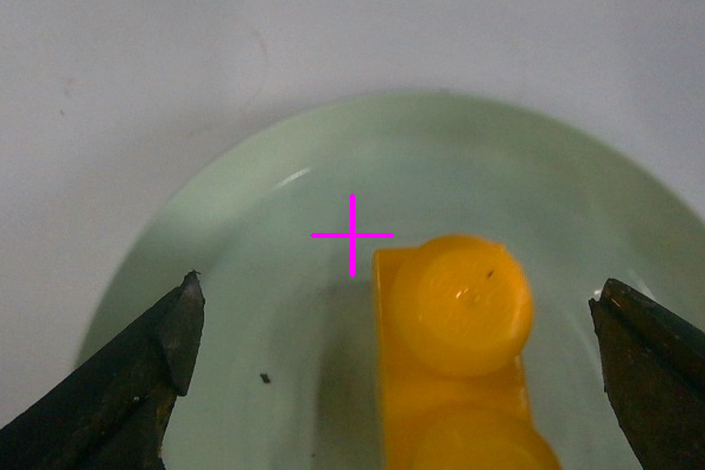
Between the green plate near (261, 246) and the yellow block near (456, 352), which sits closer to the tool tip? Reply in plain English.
The hand is nearer to either the green plate near (261, 246) or the yellow block near (456, 352), and that one is the yellow block.
